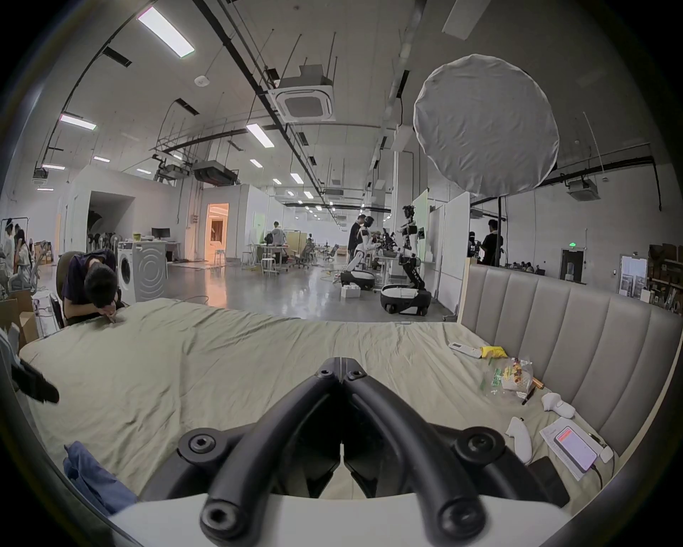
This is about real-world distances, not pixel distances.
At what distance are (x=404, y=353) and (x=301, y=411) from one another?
749 millimetres

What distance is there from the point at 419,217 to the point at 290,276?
3488 mm

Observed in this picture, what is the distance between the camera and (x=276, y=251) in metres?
6.166

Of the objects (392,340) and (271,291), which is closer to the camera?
(392,340)

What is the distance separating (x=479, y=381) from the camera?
1.608ft

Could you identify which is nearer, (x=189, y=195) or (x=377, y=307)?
(x=377, y=307)

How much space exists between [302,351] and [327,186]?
25.760 feet

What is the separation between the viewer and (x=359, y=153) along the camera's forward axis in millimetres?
6582

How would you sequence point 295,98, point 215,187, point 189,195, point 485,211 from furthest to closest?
point 485,211 → point 215,187 → point 189,195 → point 295,98

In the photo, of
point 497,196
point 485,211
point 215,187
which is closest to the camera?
point 497,196

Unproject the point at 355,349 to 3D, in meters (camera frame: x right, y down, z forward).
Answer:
(0.052, 0.292, 0.741)

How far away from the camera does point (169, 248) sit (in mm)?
5463

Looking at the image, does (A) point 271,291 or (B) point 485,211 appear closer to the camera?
(A) point 271,291

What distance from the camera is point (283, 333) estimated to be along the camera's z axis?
2.741 feet

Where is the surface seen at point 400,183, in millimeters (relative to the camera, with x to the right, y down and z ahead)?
(1814, -2765, 5663)

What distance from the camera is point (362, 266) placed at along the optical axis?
4.461 meters

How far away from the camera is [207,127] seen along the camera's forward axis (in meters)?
4.216

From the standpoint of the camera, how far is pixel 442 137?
0.884 m

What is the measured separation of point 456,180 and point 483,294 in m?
0.699

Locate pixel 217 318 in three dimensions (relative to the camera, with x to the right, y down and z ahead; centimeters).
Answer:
(-62.0, 22.5, 87.5)

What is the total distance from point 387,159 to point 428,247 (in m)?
4.390

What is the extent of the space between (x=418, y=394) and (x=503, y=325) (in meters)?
0.519

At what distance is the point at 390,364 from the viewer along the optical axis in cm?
64.2
